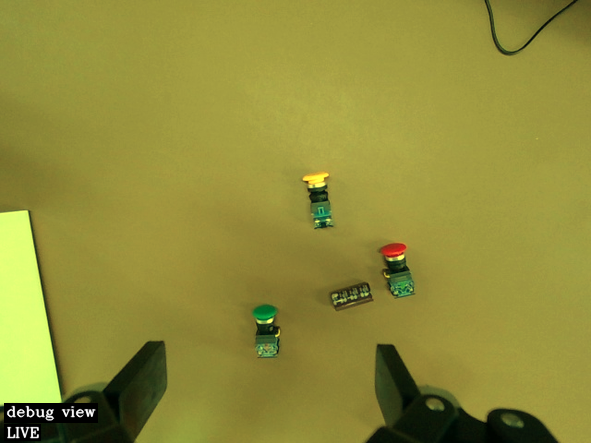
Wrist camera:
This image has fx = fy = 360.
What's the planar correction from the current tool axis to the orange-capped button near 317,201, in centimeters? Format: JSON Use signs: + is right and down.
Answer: {"right_cm": 4.3, "down_cm": -4.8}
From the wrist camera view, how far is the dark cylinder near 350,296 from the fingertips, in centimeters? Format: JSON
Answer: {"estimate_cm": 39.9}
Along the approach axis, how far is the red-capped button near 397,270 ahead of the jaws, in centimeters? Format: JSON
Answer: {"estimate_cm": 37.3}
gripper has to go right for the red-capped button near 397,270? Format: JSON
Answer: {"estimate": true}
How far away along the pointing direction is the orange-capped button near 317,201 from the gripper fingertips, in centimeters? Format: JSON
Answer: {"estimate_cm": 37.2}
